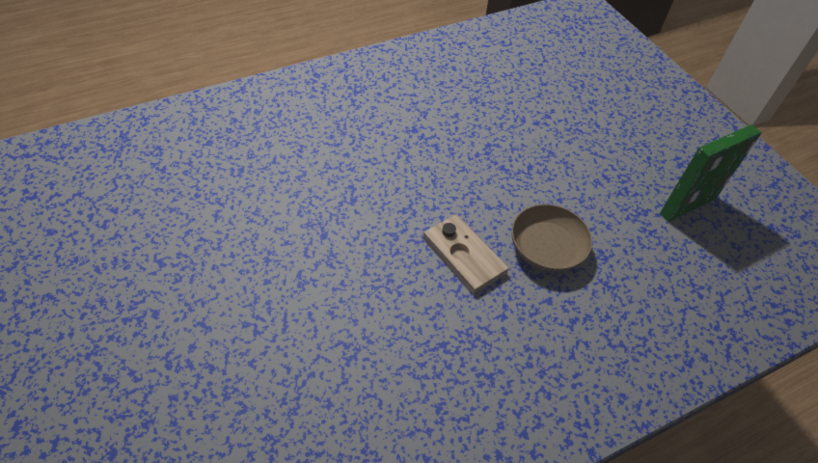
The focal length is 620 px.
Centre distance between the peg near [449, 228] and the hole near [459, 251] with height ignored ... 0.03 m
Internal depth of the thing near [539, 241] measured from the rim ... 0.02 m
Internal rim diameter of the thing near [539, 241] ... 0.09 m
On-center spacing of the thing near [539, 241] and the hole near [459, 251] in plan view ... 0.10 m
